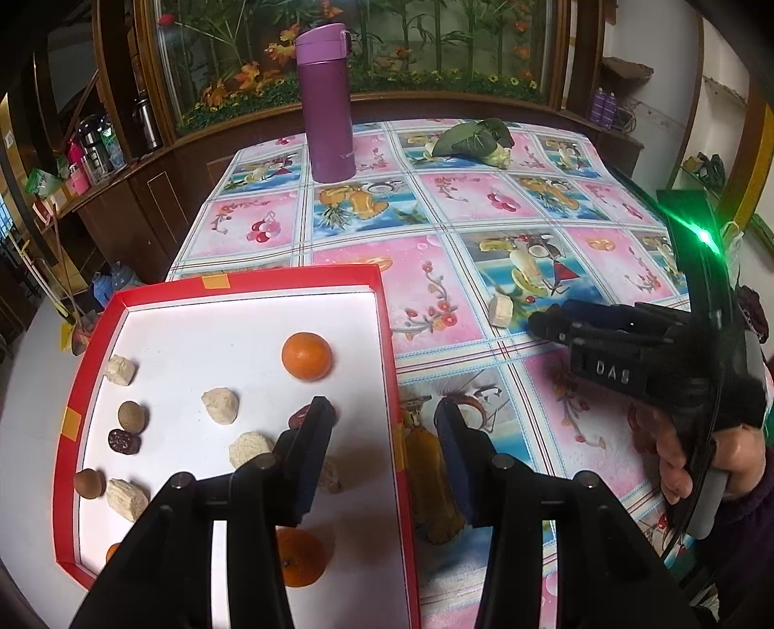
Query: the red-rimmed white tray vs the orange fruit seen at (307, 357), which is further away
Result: The red-rimmed white tray
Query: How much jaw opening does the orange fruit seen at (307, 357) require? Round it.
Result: Approx. 3 cm
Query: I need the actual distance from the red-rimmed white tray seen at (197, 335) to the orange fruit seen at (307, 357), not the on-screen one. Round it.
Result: Approx. 11 cm
